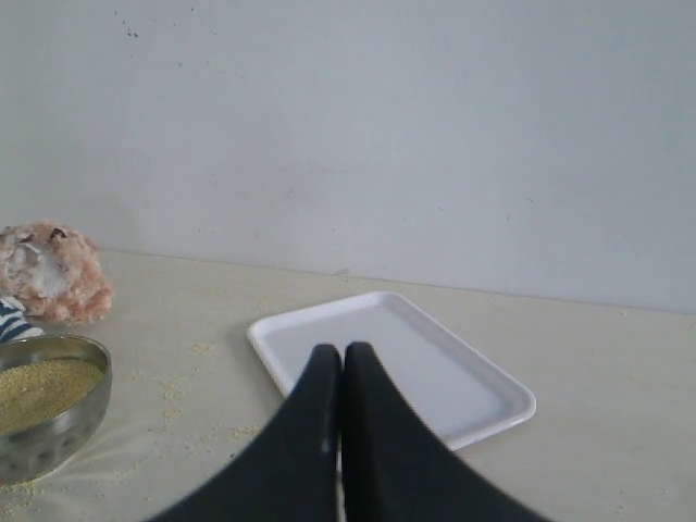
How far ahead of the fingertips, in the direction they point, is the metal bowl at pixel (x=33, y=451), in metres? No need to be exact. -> ~0.19 m.
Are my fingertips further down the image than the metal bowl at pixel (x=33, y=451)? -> No.
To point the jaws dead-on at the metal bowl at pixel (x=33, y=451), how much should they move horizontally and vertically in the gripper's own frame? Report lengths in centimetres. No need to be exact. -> Left by 21 cm and down by 19 cm.
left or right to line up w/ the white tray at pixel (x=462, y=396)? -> Right.
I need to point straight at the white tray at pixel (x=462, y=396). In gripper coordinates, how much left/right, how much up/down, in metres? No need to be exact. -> Right by 0.11 m and down by 0.23 m.
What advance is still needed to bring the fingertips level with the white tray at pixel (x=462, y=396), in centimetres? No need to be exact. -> ~30 cm.
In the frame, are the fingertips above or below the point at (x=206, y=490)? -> Above.
